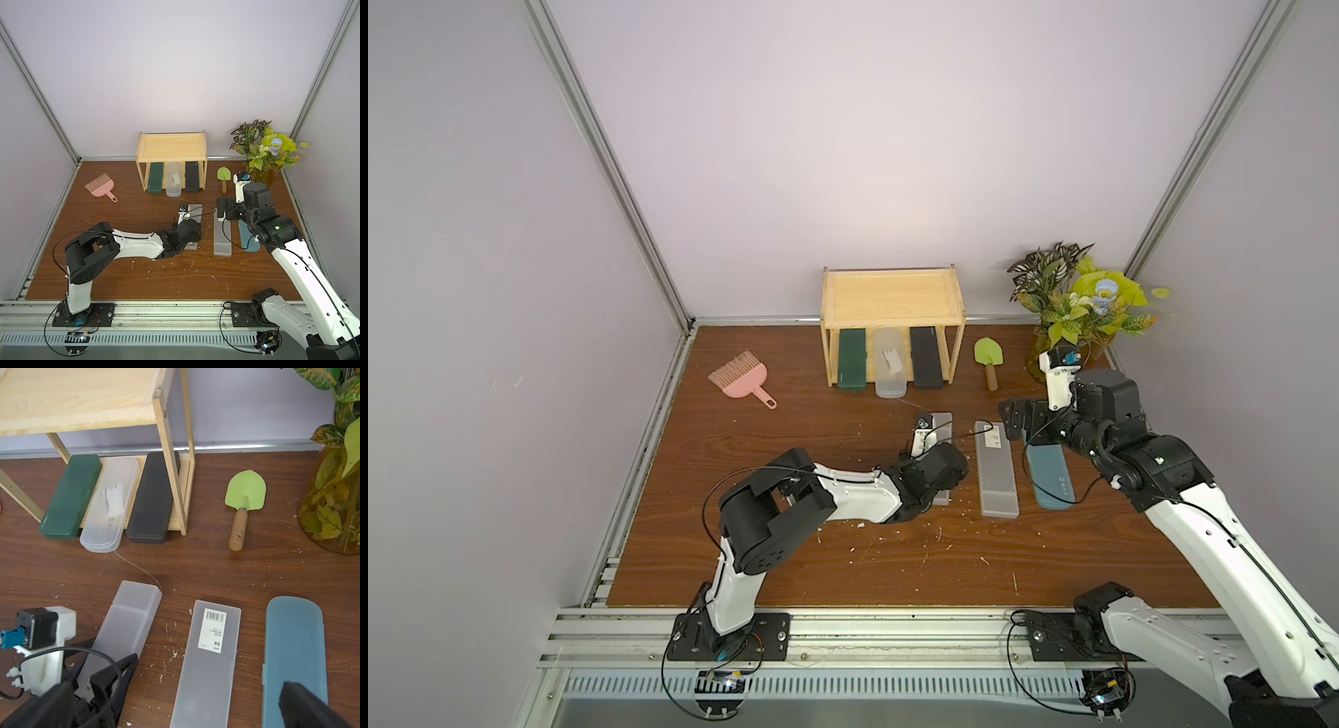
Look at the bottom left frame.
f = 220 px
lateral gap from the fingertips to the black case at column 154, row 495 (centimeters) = 3 left
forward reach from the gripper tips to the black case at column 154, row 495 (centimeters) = 39
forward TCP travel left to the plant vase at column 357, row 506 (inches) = 10
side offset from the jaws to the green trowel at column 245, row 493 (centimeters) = 15 right
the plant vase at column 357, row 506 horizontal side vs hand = right
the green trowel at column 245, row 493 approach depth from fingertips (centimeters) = 40
